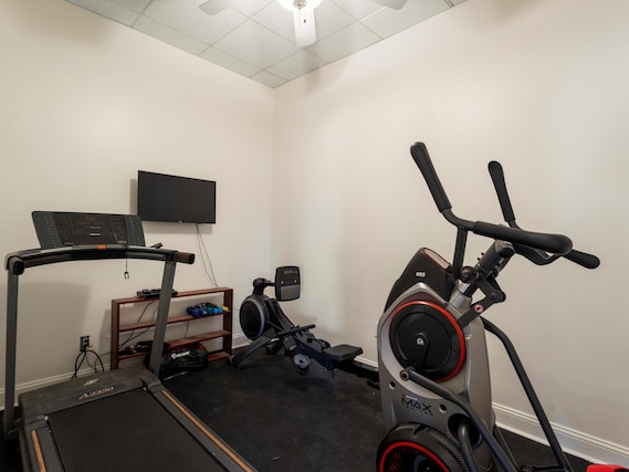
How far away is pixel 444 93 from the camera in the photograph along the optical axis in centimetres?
274

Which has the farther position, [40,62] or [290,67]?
[290,67]

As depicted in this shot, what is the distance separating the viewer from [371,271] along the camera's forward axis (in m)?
3.18

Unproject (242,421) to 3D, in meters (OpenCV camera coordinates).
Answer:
(-0.51, 1.31, 2.32)

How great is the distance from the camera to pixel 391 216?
9.99 feet

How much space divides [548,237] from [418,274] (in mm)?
634

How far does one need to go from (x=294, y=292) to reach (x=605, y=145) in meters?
2.60

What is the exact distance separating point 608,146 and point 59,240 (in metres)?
3.43

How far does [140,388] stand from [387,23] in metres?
3.55

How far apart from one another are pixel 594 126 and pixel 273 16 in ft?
8.11

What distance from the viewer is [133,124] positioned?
9.91 ft

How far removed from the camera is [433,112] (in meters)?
2.80

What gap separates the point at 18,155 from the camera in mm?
2427

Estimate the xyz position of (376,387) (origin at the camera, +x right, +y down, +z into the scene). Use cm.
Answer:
(51, 126, 277)

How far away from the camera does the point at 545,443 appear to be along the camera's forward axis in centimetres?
221

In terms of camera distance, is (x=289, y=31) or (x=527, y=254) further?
(x=289, y=31)

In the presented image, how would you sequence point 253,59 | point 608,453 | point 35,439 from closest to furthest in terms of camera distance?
point 35,439 < point 608,453 < point 253,59

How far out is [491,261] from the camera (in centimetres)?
143

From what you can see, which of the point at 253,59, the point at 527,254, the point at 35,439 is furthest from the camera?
the point at 253,59

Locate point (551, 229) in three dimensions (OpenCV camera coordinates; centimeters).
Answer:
(156, -4, 224)

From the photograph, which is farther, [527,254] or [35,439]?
[35,439]

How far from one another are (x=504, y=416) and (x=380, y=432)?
934 mm

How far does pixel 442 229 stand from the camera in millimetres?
2711
